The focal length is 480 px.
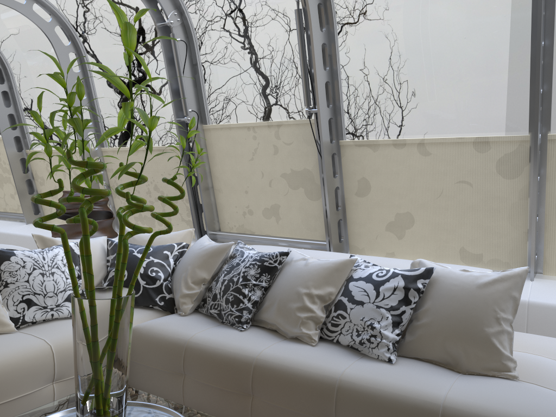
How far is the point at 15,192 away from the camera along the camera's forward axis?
696 cm

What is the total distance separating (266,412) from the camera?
2357mm

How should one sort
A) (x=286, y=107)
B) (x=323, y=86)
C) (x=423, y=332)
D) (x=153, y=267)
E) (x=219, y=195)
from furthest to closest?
(x=219, y=195)
(x=286, y=107)
(x=323, y=86)
(x=153, y=267)
(x=423, y=332)

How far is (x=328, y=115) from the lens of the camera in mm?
3949

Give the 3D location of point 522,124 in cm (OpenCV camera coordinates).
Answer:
(172, -59, 339)

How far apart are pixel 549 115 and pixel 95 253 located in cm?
325

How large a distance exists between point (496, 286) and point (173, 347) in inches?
68.0

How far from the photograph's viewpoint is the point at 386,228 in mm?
4101

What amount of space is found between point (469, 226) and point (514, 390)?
6.17ft

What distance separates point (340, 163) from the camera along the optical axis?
13.7 ft

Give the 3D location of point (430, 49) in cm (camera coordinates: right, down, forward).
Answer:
(113, -117, 355)

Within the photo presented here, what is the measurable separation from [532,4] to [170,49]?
3.01 meters

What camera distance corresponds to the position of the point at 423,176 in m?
3.79

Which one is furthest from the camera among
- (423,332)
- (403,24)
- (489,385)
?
(403,24)

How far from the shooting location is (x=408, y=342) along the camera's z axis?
242cm

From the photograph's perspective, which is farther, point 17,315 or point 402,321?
point 17,315

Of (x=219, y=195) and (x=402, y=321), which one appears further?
(x=219, y=195)

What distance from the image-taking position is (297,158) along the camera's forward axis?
4.34m

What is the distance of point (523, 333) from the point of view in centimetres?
290

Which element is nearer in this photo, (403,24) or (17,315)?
(17,315)

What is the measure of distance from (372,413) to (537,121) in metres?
2.14

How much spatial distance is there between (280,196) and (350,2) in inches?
69.9

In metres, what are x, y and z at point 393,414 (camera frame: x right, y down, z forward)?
(0.49, 0.87, 2.02)
